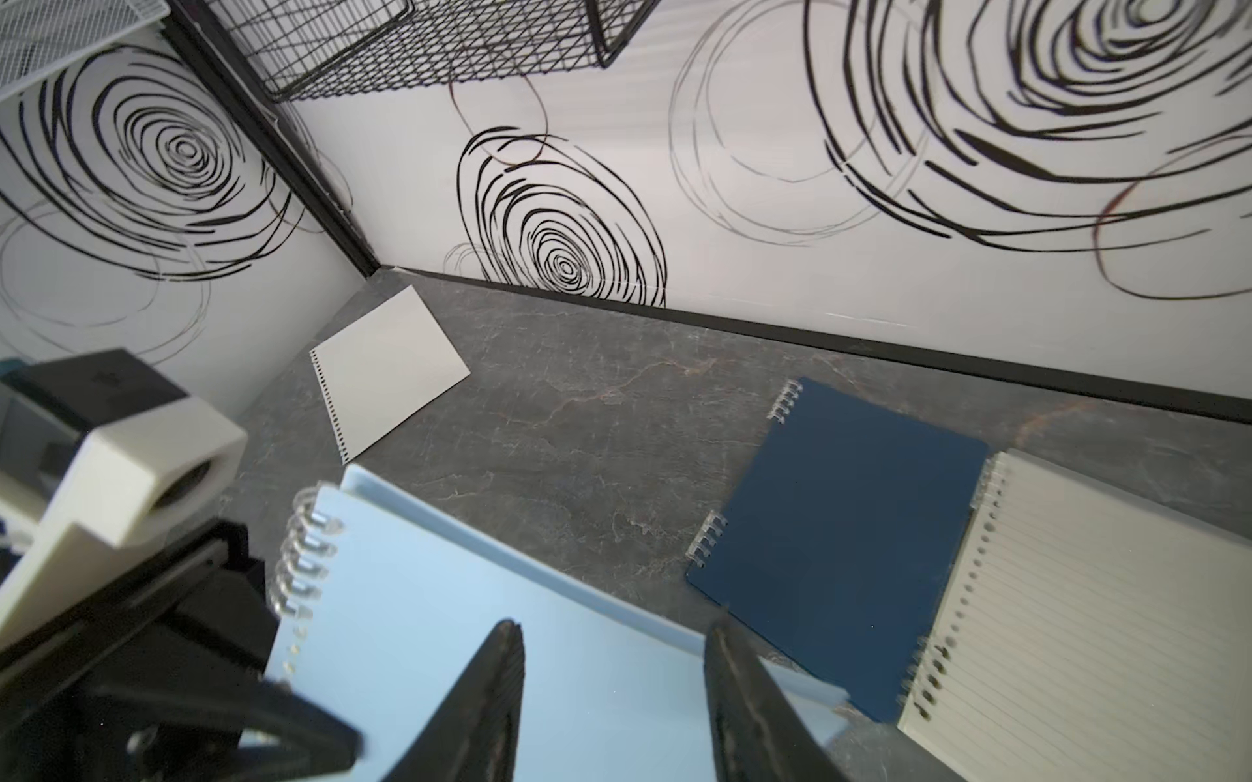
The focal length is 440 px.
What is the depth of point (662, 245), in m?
0.498
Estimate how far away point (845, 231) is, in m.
0.390
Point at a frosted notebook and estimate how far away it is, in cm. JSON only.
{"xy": [388, 362], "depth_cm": 60.3}
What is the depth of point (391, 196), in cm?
66.8
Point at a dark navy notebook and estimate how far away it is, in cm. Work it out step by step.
Location: (841, 522)
Opposite edges: (786, 654), (876, 406)
Size in pixels = sqrt((876 - 786)^2 + (654 - 406)^2) = 264 px
Actual size: about 20.9 cm
Distance = focal length * actual size / size in pixels = 440 * 20.9 / 264 = 34.8 cm
